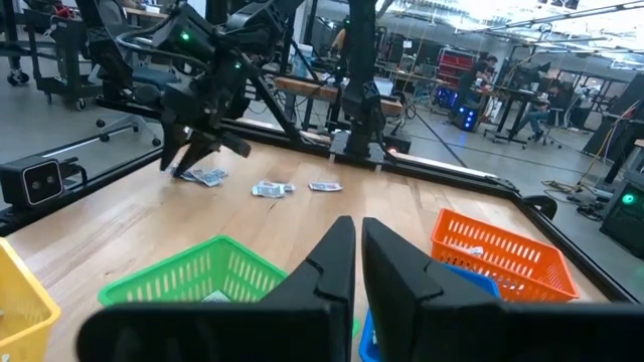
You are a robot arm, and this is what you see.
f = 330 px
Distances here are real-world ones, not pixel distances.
The distance from point [452, 117] to point [211, 219] is 4.15 meters.
Between point [613, 134] and point [211, 219], the greater distance from the camera belongs to point [613, 134].
Straight-line distance, point [71, 319] to point [439, 196]: 0.64 meters.
